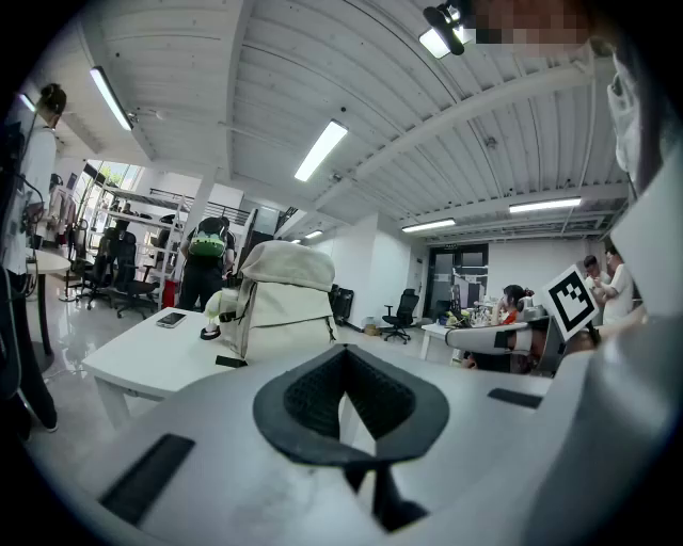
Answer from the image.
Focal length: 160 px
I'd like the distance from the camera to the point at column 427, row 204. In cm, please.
About 304.3 centimetres.
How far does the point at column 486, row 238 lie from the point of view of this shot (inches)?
About 134.9 inches.
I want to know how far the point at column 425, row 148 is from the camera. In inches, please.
About 65.9 inches.
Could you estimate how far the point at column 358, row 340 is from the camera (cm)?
About 283.1 centimetres.
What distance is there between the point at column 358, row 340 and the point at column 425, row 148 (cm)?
About 323.2 centimetres.
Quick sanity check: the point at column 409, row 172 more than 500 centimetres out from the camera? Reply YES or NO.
NO.
